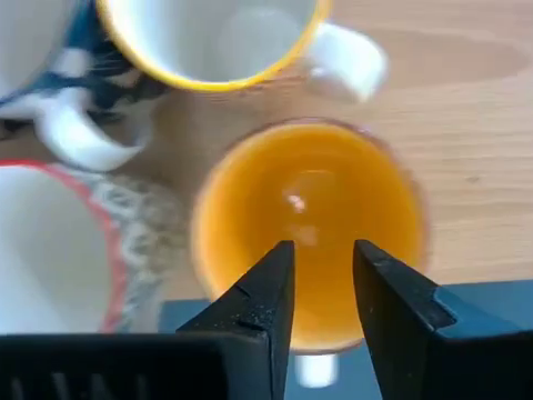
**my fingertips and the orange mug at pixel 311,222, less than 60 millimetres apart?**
no

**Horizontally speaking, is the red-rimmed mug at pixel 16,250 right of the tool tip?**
no

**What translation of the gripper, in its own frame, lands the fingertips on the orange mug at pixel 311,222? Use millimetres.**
4 millimetres left, 21 millimetres down, 77 millimetres forward

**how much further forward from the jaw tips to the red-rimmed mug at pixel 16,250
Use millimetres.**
38 millimetres

